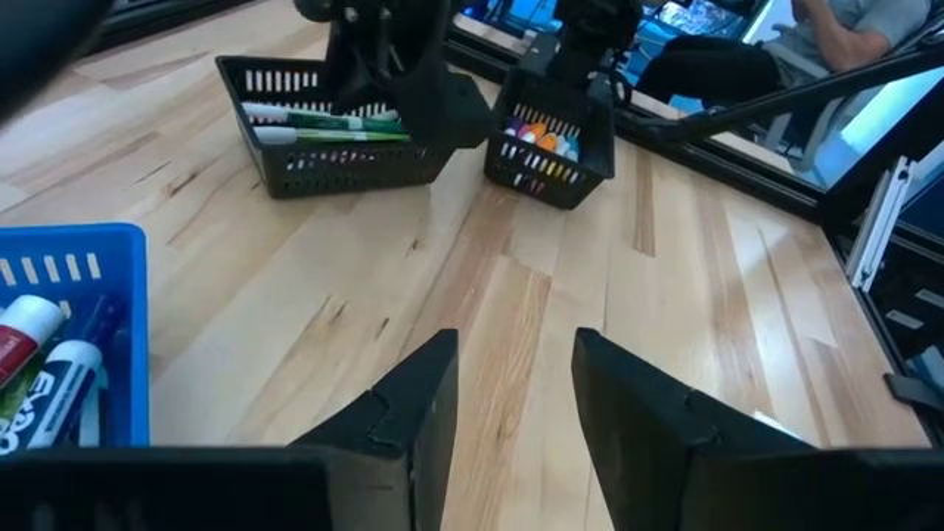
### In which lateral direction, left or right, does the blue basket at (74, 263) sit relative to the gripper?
Left, no doubt.

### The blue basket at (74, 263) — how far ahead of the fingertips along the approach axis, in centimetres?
About 9.7 cm, forward only.

